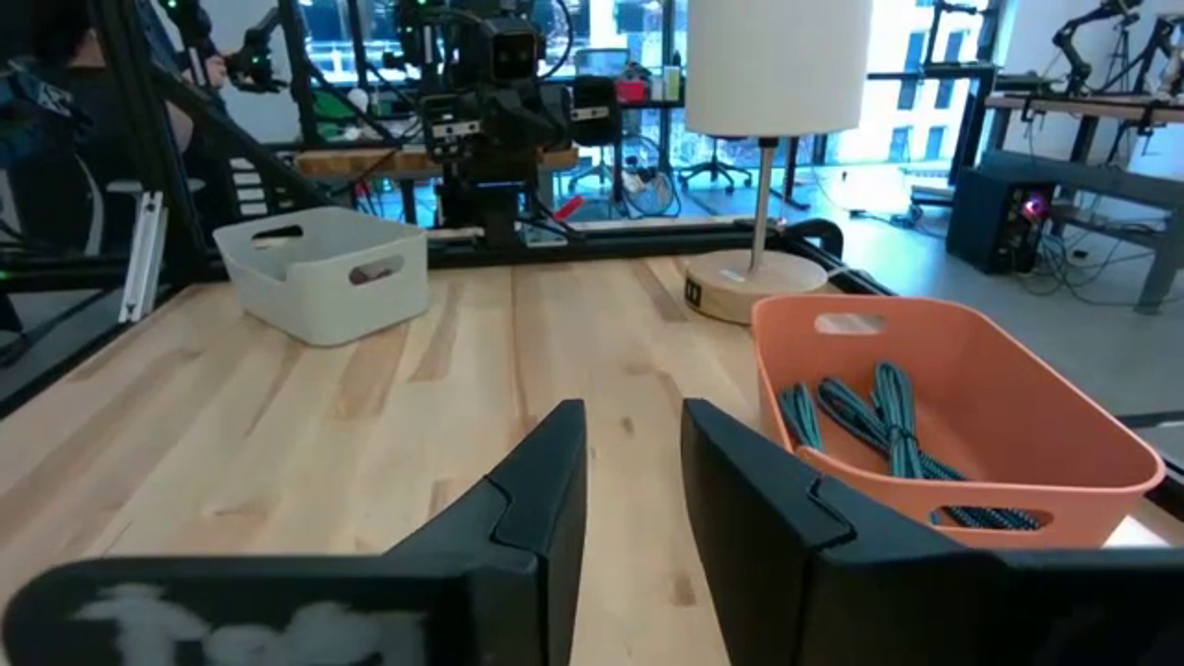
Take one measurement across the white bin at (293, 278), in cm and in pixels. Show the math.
Physical span ≈ 19.0 cm
Edges: (237, 293), (426, 258)
Span in pixels = sqrt((426 - 237)^2 + (293 - 258)^2) = 192 px
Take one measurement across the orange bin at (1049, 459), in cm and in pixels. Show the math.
Physical span ≈ 21.3 cm
Edges: (755, 317), (1131, 511)
Span in pixels = sqrt((1131 - 755)^2 + (511 - 317)^2) = 423 px
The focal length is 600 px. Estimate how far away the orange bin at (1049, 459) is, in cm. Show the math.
Distance from the camera = focal length * physical span / span in pixels = 600 * 21.3 / 423 = 30.2 cm
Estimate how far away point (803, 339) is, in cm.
41.9
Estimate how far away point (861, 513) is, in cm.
6.7
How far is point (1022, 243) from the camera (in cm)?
316.0
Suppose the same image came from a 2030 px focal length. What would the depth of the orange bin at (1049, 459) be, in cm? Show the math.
Distance from the camera = focal length * physical span / span in pixels = 2030 * 21.3 / 423 = 102.2 cm
